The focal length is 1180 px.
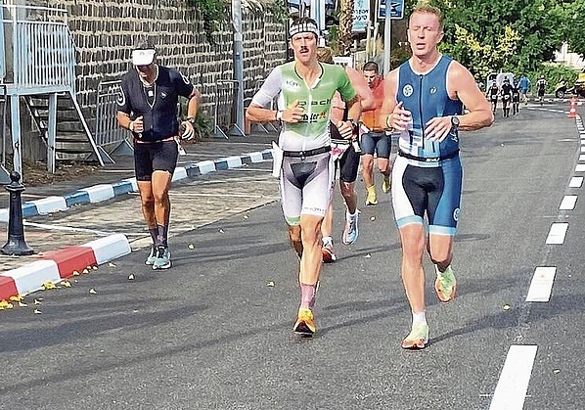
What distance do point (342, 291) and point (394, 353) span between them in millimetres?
1980

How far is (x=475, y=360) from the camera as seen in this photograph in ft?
21.2

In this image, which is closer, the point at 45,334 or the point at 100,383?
the point at 100,383

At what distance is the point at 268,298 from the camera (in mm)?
8352

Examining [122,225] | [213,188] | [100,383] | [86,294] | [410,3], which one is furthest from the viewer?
[410,3]

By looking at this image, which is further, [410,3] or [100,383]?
[410,3]

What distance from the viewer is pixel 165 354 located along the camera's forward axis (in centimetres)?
670

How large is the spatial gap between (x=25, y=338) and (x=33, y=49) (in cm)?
939

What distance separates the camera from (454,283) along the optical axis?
23.3 ft

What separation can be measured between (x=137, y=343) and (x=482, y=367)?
206 centimetres

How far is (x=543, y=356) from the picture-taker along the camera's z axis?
21.4 feet

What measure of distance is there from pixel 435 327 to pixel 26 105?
1163 centimetres

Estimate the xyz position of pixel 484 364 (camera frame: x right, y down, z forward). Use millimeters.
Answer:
(1040, 863, 6364)

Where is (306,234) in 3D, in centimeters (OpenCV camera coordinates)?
(9, 18, 728)

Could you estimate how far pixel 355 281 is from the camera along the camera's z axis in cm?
901

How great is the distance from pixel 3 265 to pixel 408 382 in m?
4.45

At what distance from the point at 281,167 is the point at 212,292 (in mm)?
1562

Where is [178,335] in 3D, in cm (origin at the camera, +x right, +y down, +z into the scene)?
(-70, 80, 721)

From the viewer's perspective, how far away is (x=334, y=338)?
706cm

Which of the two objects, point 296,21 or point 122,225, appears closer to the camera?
point 296,21

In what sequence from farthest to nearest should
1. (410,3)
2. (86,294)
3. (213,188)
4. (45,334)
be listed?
(410,3)
(213,188)
(86,294)
(45,334)

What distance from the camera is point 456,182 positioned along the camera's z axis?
6767mm

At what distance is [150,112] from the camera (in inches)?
378
